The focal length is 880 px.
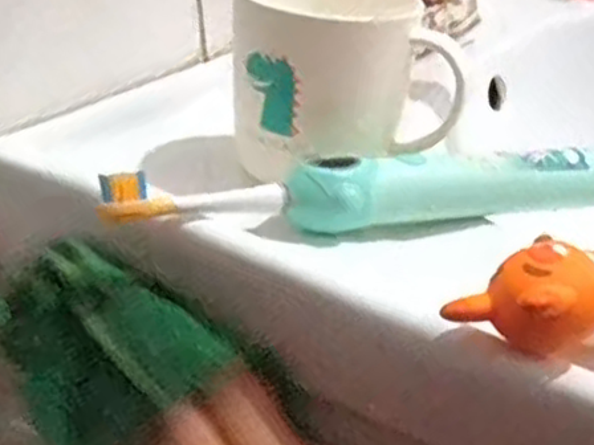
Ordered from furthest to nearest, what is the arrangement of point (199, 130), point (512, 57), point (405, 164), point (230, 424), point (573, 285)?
1. point (512, 57)
2. point (199, 130)
3. point (405, 164)
4. point (230, 424)
5. point (573, 285)

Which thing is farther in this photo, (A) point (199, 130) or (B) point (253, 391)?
(A) point (199, 130)

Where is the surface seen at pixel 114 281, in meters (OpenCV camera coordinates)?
(-0.068, 0.022, 0.334)

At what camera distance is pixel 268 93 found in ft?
1.18

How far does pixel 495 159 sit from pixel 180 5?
19.9cm

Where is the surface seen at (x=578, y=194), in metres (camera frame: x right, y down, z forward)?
(0.123, -0.012, 0.376)

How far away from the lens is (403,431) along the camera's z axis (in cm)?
29.8

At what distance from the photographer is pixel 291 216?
0.34m

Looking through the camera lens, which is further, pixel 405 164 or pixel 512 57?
pixel 512 57

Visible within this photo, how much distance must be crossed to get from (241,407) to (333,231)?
0.07m

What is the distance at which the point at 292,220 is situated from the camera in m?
0.34

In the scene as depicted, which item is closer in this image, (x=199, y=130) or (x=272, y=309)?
(x=272, y=309)

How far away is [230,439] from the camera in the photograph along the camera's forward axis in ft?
1.01

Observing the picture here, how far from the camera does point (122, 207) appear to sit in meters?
0.31

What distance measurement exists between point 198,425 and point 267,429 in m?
0.03

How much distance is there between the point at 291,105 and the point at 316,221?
5.3 centimetres

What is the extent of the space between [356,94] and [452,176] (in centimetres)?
5.2

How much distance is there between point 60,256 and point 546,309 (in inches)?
7.49

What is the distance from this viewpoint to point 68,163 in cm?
39.3

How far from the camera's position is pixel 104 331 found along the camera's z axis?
0.33 m

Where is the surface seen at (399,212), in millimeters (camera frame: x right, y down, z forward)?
(40, -4, 343)

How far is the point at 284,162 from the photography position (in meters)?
0.37

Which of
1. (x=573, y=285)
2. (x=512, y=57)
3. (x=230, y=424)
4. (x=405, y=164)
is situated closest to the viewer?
(x=573, y=285)
